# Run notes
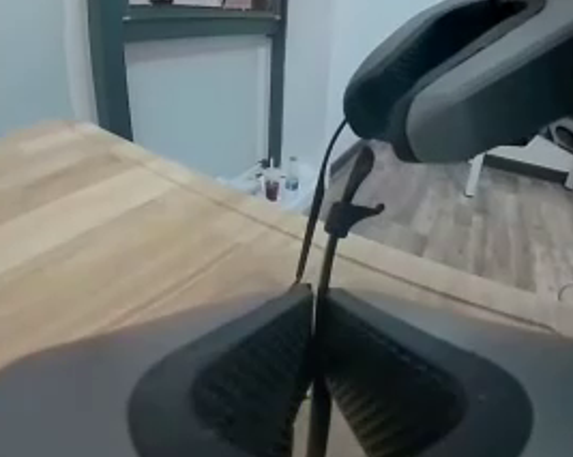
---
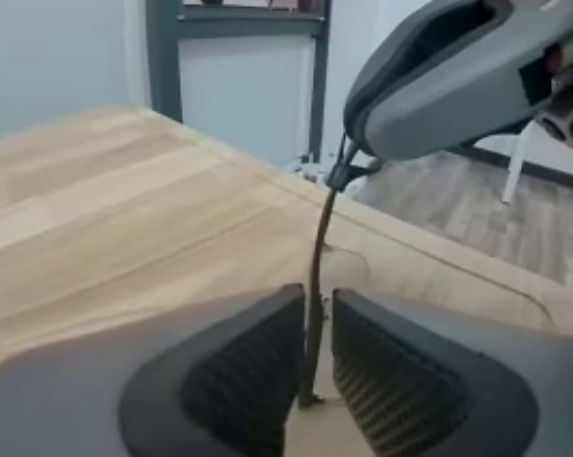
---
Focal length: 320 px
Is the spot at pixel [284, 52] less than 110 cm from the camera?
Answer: No
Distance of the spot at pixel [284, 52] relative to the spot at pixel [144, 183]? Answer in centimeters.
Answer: 135.6
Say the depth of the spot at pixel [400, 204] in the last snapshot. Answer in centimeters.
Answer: 183.9
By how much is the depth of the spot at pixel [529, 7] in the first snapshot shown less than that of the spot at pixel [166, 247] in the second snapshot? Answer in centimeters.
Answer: 20.4
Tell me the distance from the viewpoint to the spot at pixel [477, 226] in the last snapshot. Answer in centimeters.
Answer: 163.8
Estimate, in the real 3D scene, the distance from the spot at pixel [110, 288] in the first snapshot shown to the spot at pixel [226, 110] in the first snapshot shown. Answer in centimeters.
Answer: 140.0
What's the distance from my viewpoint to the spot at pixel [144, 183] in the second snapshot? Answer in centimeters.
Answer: 37.2
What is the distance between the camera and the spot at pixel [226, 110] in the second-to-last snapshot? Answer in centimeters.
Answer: 148.7
